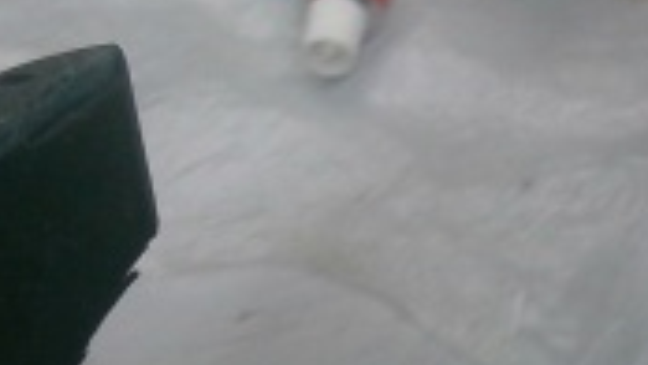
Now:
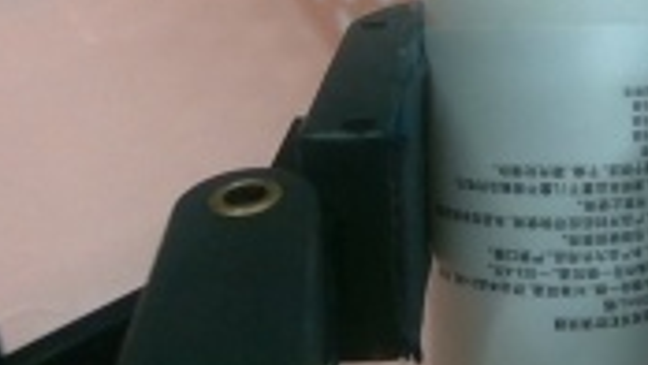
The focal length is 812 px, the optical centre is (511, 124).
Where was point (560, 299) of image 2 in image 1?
out of view
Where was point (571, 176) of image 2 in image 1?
out of view
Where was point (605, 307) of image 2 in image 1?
out of view
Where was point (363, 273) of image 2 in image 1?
on the gripper
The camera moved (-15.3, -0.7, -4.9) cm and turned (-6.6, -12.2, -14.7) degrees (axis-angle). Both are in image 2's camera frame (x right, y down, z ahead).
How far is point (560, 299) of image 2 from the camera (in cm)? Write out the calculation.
In image 1: out of view, so can't triangulate
Depth ≈ 8.1 cm
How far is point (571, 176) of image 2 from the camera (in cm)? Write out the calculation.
In image 1: out of view, so can't triangulate
Depth ≈ 7.8 cm
